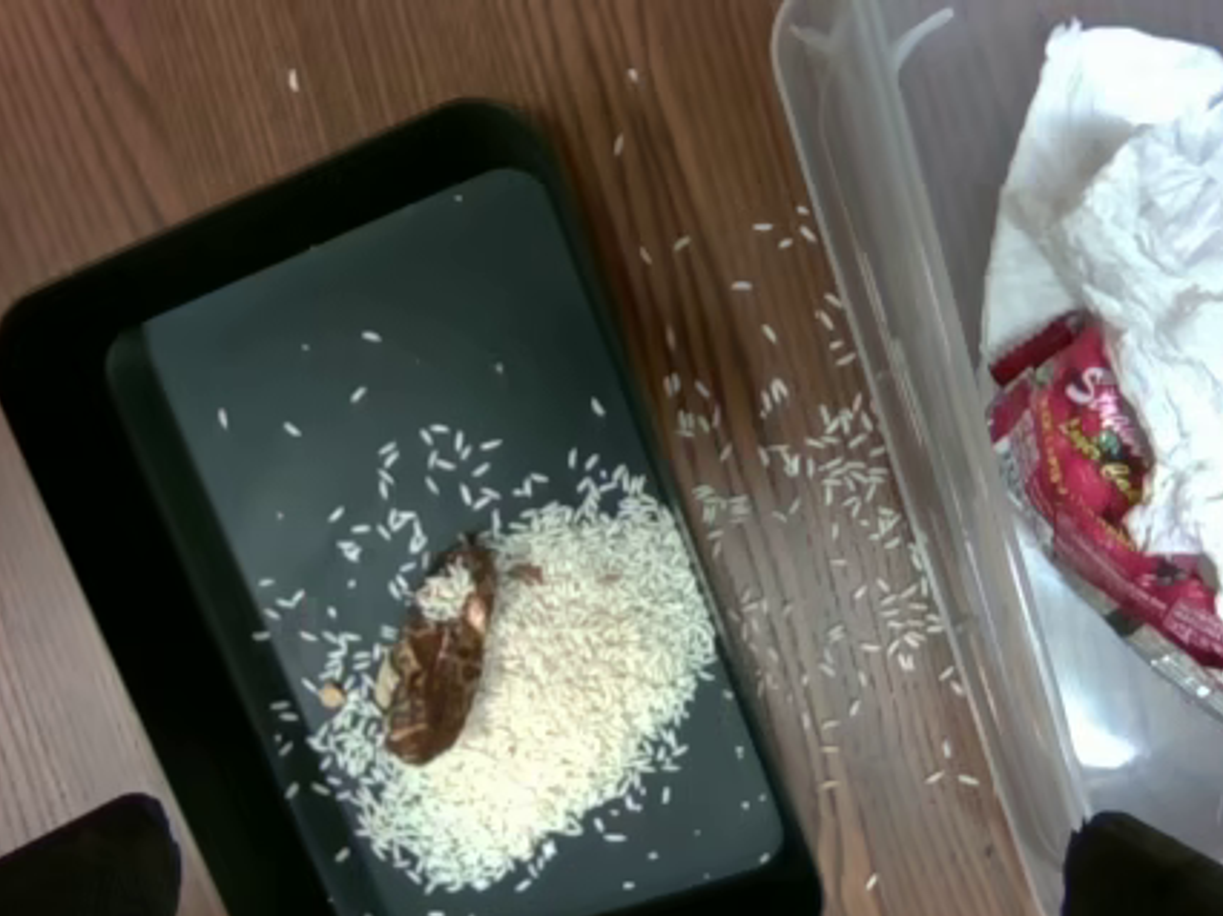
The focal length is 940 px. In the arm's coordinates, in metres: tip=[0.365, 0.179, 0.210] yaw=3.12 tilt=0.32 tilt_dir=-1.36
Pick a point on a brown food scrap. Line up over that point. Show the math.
Brown food scrap: at (434, 661)
Going straight down, the gripper lands at: (675, 533)
Error right in the picture ≈ -0.074 m
Error up in the picture ≈ -0.040 m
Picture right, in the arm's axes = (cos(yaw), sin(yaw)) = (cos(3.12), sin(3.12)) = (-1.000, 0.022)
Picture up, in the arm's axes = (-sin(yaw), cos(yaw)) = (-0.022, -1.000)
Move = error right × picture right + error up × picture up = -0.074 × (-1.000, 0.022) + (-0.040) × (-0.022, -1.000) = (0.075, 0.038) m
New position = tip + move = (0.365, 0.179) + (0.075, 0.038) = (0.440, 0.217) m
Distance to move = √(0.075² + 0.038²) = 0.084 m
Already lined up (within 0.02 m)? 0.084 ≥ 0.02, so no
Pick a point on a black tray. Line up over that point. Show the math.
Black tray: at (403, 245)
Going straight down, the gripper lands at: (675, 533)
Error right in the picture ≈ -0.088 m
Error up in the picture ≈ 0.091 m
Picture right, in the arm's axes = (cos(yaw), sin(yaw)) = (cos(3.12), sin(3.12)) = (-1.000, 0.022)
Picture up, in the arm's axes = (-sin(yaw), cos(yaw)) = (-0.022, -1.000)
Move = error right × picture right + error up × picture up = -0.088 × (-1.000, 0.022) + 0.091 × (-0.022, -1.000) = (0.086, -0.093) m
New position = tip + move = (0.365, 0.179) + (0.086, -0.093) = (0.451, 0.086) m
Distance to move = √(0.086² + (-0.093)²) = 0.127 m
Already lined up (within 0.02 m)? 0.127 ≥ 0.02, so no
